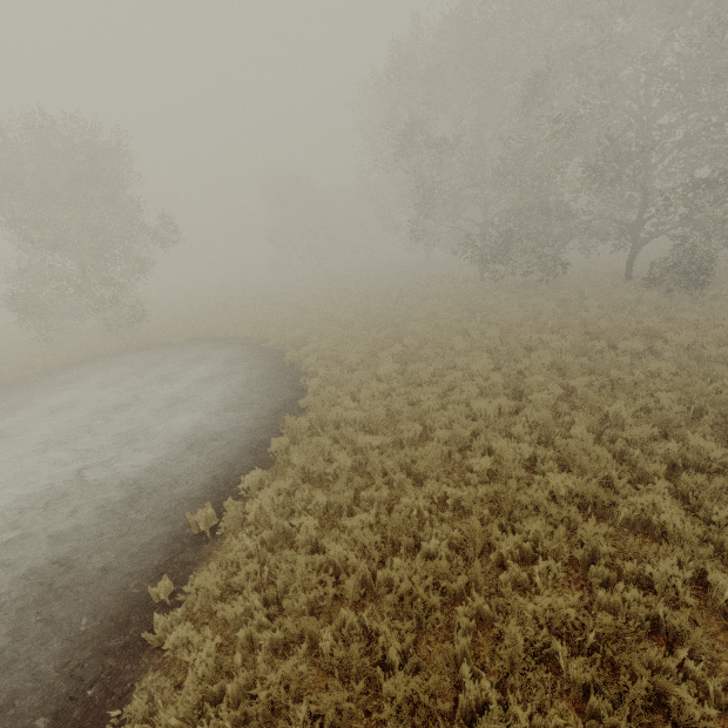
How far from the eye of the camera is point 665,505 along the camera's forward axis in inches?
221

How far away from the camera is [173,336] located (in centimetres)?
2205

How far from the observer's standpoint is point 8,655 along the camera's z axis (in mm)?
5049

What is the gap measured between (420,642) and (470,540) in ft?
5.18

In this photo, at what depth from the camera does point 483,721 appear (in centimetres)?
351

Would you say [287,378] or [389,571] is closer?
[389,571]

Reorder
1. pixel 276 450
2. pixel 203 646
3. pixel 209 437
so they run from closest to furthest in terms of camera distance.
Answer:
pixel 203 646, pixel 276 450, pixel 209 437

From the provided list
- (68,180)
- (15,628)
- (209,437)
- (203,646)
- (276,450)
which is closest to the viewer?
(203,646)

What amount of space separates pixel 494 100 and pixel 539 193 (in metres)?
5.73

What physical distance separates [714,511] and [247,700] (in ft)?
21.6

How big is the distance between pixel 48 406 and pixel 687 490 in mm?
18352

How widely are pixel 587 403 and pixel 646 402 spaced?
1364mm

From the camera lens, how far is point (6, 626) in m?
5.48

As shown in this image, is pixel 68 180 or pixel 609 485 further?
pixel 68 180

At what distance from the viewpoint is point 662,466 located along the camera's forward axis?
21.1 ft

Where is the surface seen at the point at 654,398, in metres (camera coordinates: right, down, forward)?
(6.82, 0.81, 8.76)

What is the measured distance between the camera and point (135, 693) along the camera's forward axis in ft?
14.4

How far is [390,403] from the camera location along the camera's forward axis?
10.1 m

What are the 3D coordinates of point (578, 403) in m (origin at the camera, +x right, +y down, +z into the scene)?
(4.98, 0.91, 8.70)

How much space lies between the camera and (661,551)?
4.94m

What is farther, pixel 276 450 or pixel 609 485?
pixel 276 450

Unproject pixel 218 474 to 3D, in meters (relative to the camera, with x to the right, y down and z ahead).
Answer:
(-3.22, 2.46, 8.41)

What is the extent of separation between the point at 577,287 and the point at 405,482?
1816 centimetres
